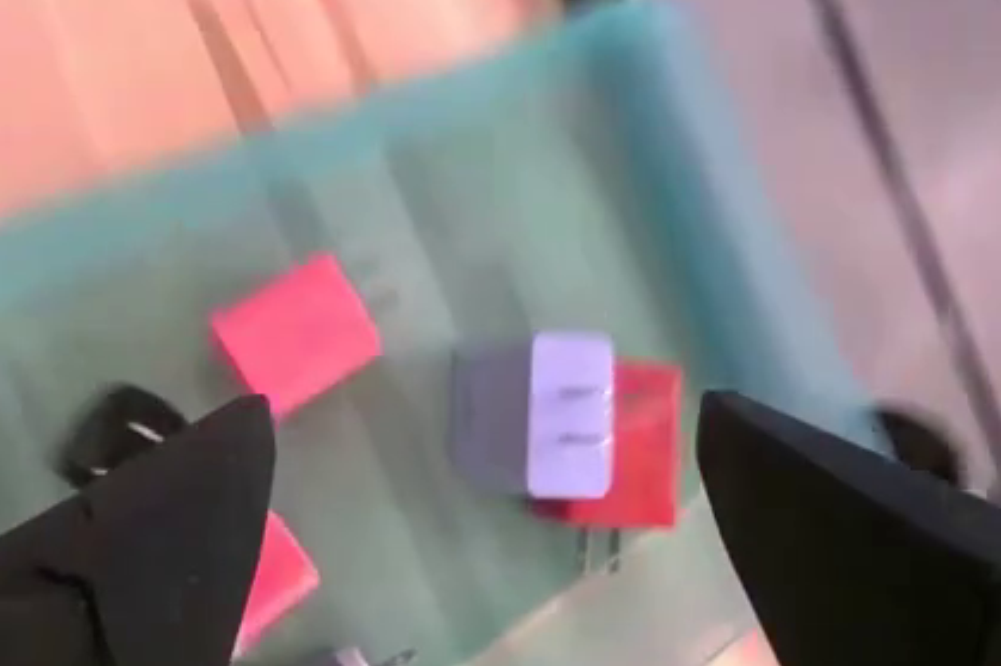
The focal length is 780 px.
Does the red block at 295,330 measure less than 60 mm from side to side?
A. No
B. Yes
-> B
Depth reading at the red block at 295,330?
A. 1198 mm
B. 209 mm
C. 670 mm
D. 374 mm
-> B
